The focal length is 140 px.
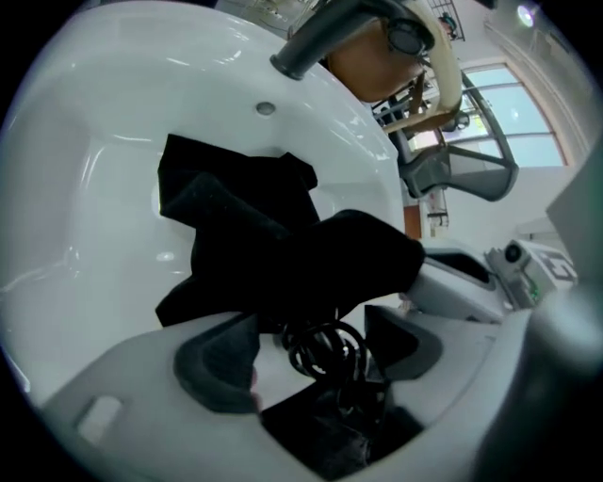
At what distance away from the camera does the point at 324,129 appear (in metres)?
0.161

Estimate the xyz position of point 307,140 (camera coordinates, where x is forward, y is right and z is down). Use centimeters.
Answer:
(17.7, 0.0, -14.1)

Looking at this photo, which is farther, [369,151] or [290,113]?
[369,151]

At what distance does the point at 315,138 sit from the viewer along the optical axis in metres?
0.176

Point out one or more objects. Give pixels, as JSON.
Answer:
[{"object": "bag", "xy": [272, 245]}, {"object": "coiled black cord", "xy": [326, 350]}]

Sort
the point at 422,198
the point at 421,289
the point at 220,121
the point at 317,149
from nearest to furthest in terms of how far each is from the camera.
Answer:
the point at 421,289, the point at 220,121, the point at 317,149, the point at 422,198

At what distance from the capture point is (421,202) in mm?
870

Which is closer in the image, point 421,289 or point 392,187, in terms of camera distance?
point 421,289

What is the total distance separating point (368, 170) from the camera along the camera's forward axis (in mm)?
253

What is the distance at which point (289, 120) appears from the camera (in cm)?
14.1

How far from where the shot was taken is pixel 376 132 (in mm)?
240

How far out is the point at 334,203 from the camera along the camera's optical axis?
12.89 inches

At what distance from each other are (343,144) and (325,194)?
132mm

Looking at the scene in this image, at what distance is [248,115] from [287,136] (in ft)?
0.194

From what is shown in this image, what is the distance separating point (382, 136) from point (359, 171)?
0.127 meters

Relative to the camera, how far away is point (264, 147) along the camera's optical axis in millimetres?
178

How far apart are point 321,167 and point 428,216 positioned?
1314 mm

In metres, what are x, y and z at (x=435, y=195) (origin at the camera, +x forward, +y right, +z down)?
(2.369, 2.749, -0.971)
